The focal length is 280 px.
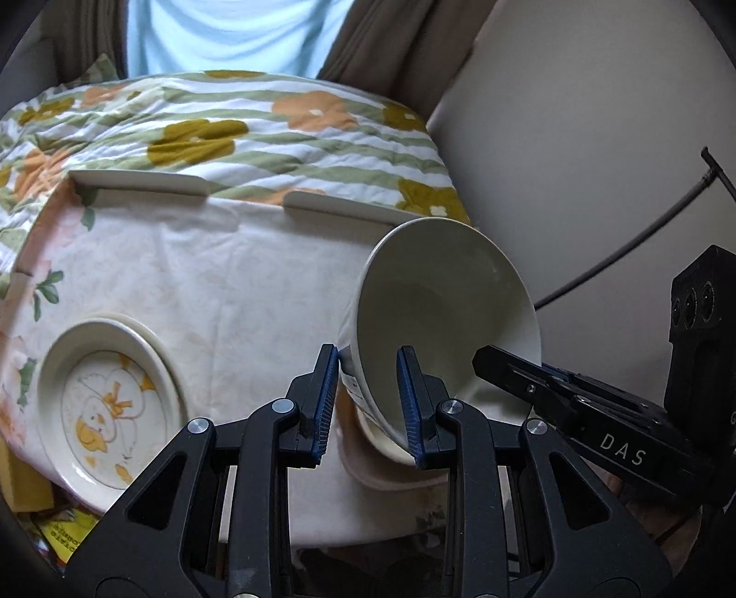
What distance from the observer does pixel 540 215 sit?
67.8 centimetres

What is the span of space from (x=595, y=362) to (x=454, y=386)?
589 millimetres

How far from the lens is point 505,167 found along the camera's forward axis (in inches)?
31.66

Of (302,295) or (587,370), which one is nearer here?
(302,295)

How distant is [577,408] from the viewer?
7.8 cm

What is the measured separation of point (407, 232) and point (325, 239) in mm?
241

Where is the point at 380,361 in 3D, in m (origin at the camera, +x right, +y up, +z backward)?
(0.006, -0.041, -0.144)

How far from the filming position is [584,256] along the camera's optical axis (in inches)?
21.34

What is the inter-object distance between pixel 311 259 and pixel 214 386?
18.4cm

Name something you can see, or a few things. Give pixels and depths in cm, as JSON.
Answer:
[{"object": "pale pinkish flat plate", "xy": [391, 479], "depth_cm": 18.8}, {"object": "cloth-covered table", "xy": [239, 285], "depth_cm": 28.7}]

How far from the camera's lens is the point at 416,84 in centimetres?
109.9

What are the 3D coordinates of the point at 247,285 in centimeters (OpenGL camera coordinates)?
(-13.2, -0.3, -29.0)

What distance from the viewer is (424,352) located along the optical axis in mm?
160

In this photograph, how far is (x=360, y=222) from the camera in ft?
1.266

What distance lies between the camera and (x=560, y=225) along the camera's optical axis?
2.019ft

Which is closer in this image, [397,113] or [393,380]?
[393,380]

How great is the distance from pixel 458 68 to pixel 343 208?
116.3 cm

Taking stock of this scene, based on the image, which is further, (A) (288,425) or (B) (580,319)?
(B) (580,319)
